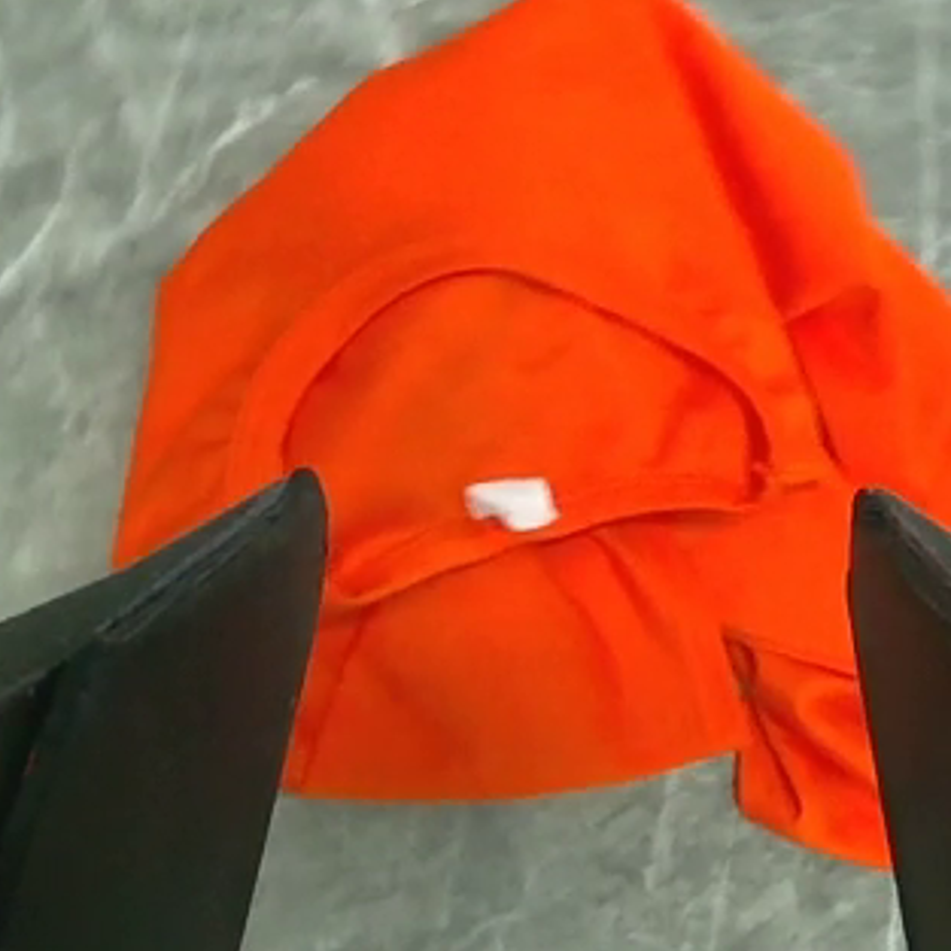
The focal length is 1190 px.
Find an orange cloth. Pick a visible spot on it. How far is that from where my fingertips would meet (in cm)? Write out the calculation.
Where the fingertips would meet: pixel (583, 511), depth ≈ 14.9 cm
Orange cloth: pixel (569, 256), depth ≈ 37.1 cm
Forward = object depth - fingertip depth = 37.1 - 14.9 = 22.2 cm
Right of the fingertips ≈ -1.3 cm
Down from the fingertips ≈ -5.3 cm
Total distance = √(forward² + right² + down²) = √(22.2² + (-1.3)² + (-5.3)²) = 22.9 cm
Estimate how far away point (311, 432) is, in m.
0.321
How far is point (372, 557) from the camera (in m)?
0.316
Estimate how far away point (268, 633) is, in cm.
12.9
